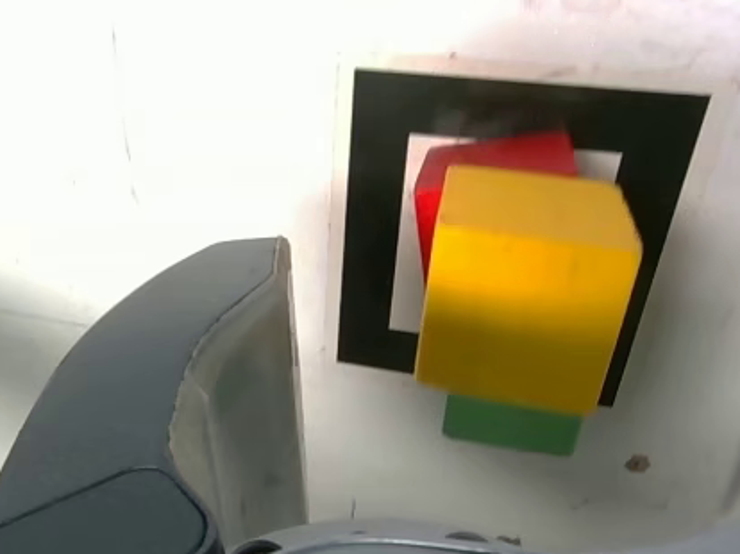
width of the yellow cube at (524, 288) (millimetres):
39
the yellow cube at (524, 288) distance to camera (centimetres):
14.2
